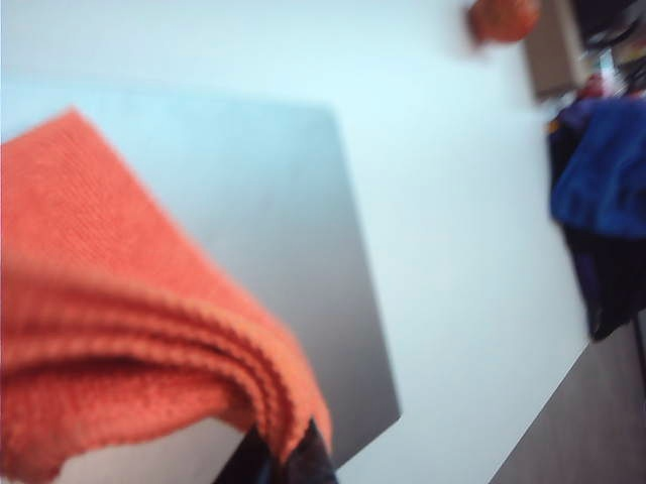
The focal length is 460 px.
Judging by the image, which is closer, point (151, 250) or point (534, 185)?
point (151, 250)

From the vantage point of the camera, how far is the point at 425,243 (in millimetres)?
417

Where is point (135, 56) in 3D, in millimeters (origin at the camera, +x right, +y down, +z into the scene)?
(-98, -94, 231)

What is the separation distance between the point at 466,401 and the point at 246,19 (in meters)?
0.372

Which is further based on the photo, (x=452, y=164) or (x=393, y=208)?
(x=452, y=164)

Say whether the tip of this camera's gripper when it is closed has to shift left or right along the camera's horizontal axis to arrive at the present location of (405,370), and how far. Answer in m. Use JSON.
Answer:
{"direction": "right", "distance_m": 0.068}

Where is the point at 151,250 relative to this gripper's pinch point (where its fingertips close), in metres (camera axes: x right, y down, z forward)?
(-0.059, -0.035, 0.079)

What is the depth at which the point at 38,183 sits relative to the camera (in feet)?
0.508

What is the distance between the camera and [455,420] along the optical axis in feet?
1.355

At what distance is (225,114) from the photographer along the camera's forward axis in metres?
0.245

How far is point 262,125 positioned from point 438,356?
258 millimetres

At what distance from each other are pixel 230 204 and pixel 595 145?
63.9 cm

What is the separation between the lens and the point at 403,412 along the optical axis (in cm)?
35.5

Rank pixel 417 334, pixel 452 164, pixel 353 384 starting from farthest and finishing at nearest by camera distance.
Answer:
pixel 452 164 → pixel 417 334 → pixel 353 384

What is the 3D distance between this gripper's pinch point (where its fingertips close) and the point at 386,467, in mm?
271

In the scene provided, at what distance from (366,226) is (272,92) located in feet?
0.402

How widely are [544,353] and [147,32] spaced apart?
1.924ft

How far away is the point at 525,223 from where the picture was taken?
61.9 centimetres

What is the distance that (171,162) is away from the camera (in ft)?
0.706

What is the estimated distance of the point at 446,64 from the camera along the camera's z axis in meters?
0.500

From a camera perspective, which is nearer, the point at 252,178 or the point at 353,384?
the point at 252,178

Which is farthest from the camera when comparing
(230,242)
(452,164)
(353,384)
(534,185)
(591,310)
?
(591,310)

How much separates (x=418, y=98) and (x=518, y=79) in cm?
30.1

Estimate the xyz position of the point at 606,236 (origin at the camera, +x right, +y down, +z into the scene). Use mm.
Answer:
(419, -10, 703)

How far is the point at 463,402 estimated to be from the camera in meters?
0.429

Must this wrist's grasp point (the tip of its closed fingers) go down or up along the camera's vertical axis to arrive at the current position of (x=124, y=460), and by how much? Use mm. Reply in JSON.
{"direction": "down", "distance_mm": 47}

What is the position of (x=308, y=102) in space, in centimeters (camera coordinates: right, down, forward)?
(-1.5, -9.2, 29.8)
